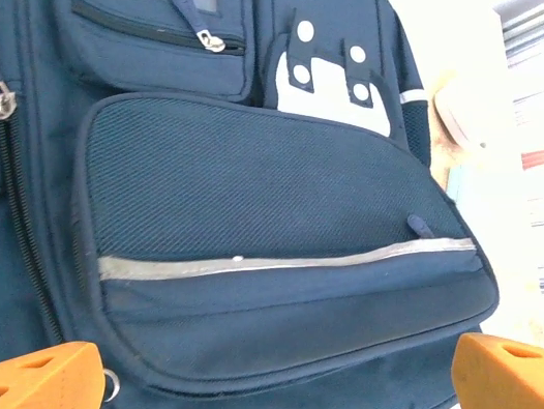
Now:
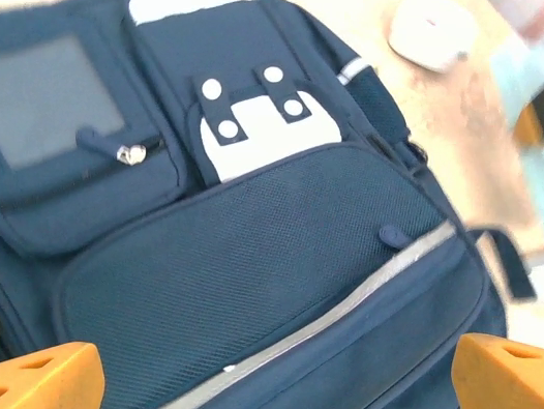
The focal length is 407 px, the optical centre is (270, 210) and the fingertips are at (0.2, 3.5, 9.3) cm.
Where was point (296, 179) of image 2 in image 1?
[345, 143]
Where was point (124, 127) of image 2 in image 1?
[215, 13]
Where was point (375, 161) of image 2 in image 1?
[416, 166]
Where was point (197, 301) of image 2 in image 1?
[224, 190]
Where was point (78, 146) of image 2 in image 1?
[166, 0]
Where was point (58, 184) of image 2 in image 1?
[133, 21]
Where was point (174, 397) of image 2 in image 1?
[172, 258]
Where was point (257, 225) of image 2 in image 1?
[298, 159]
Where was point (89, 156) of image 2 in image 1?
[172, 16]
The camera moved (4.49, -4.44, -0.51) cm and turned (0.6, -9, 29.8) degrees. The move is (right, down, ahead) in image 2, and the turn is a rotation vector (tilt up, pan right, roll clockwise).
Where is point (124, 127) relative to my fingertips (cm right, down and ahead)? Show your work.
Same point in image 1: (215, 13)
Lens distortion: small
Without the rotation = (215, 13) rotated by (-0.6, 9, -29.8) degrees = (190, 59)
Parallax in y = 59 - 127 = -68 px
Pixels from centre = 59 - 210 = -151 px
Depth = (focal length × move down - pixels from centre × move ahead) / parallax = (407 × (-4.44) - (-151) × (-0.51)) / (-68) = (-1807.08 - 77.01) / (-68) = -1884.09 / (-68) = 27.7 cm
Right of the camera = (x - centre x) × depth / focal length = (124 - 270) × 27.7 / 407 = -9.9 cm
Down from the camera = (y - centre y) × depth / focal length = (127 - 210) × 27.7 / 407 = -5.6 cm
Offset = (right, down, depth) - fingertips = (-9.9, -5.6, 27.7) - (0.2, 3.5, 9.3) = (-10.1, -9.1, 18.4) cm
Between the fingers? no
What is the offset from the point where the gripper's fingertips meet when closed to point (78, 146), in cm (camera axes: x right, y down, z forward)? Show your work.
Same point in image 1: (166, 0)
Lens distortion: small
Without the rotation = (166, 0) rotated by (-0.6, 9, -29.8) degrees = (145, 74)
Parallax in y = 74 - 146 = -72 px
Pixels from centre = 74 - 210 = -136 px
Depth = (focal length × move down - pixels from centre × move ahead) / parallax = (407 × (-4.44) - (-136) × (-0.51)) / (-72) = (-1807.08 - 69.36) / (-72) = -1876.44 / (-72) = 26.1 cm
Right of the camera = (x - centre x) × depth / focal length = (78 - 270) × 26.1 / 407 = -12.3 cm
Down from the camera = (y - centre y) × depth / focal length = (146 - 210) × 26.1 / 407 = -4.1 cm
Offset = (right, down, depth) - fingertips = (-12.3, -4.1, 26.1) - (0.2, 3.5, 9.3) = (-12.5, -7.6, 16.8) cm
Between the fingers? no
